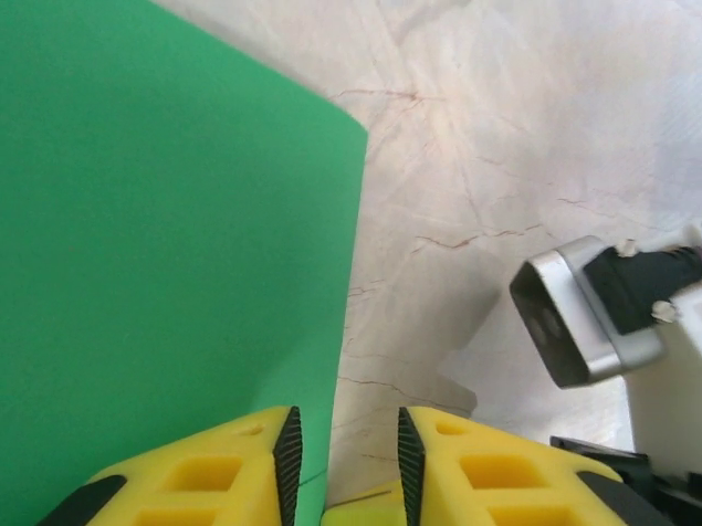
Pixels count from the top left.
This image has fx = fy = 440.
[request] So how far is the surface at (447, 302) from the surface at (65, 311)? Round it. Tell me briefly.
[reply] Somewhere around 5 inches.
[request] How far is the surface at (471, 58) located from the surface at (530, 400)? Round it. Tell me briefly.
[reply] That's roughly 6 inches.
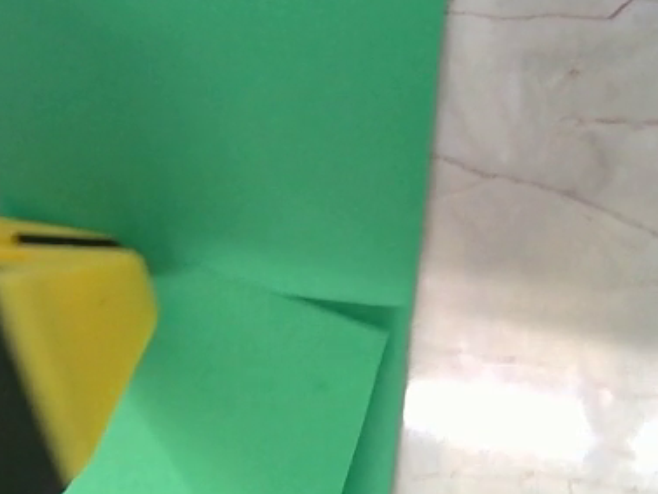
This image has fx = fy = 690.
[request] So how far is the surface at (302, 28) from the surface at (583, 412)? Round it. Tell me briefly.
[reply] Somewhere around 3 inches.
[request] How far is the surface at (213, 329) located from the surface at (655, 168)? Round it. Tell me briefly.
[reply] That's roughly 3 inches.
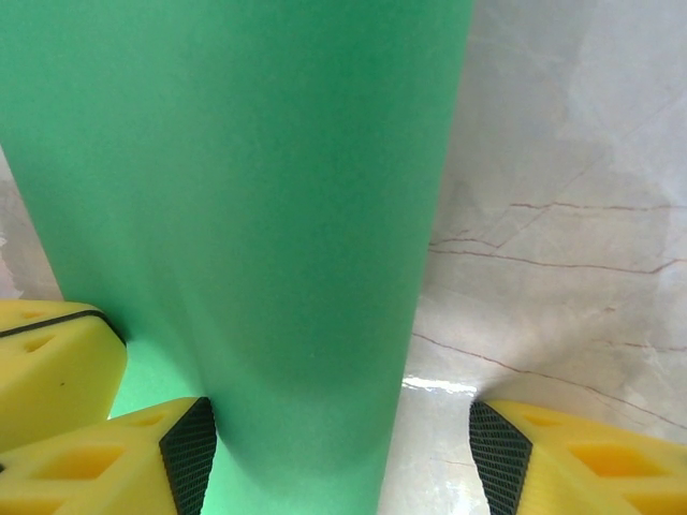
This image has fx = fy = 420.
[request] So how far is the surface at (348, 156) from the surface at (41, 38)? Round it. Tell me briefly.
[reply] Somewhere around 2 inches.
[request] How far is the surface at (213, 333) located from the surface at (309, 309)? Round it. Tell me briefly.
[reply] That's roughly 1 inch.
